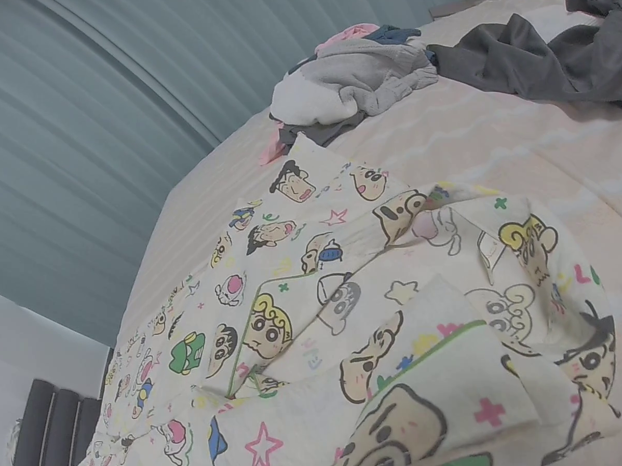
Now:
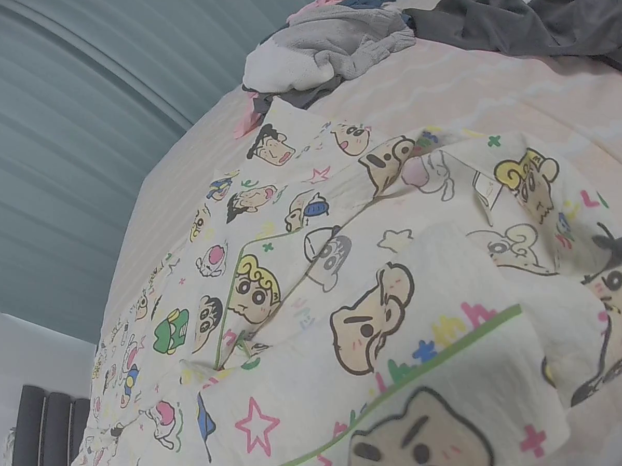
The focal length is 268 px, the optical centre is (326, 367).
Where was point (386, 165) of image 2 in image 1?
[398, 218]
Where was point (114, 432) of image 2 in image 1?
[124, 441]
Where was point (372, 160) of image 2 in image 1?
[385, 212]
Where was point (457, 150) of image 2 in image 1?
[465, 209]
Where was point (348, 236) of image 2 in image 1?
[358, 283]
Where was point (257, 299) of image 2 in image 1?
[270, 337]
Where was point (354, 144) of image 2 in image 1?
[371, 188]
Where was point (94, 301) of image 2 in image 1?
[111, 304]
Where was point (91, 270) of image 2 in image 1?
[111, 274]
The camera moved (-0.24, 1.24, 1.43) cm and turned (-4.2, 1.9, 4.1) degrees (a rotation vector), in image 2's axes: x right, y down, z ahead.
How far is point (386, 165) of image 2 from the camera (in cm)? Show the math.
Match in image 1: (398, 218)
Lens distortion: too large to triangulate
Estimated depth ≈ 14.6 cm
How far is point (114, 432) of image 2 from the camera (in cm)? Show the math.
Match in image 1: (124, 441)
Lens distortion: too large to triangulate
Estimated depth ≈ 24.2 cm
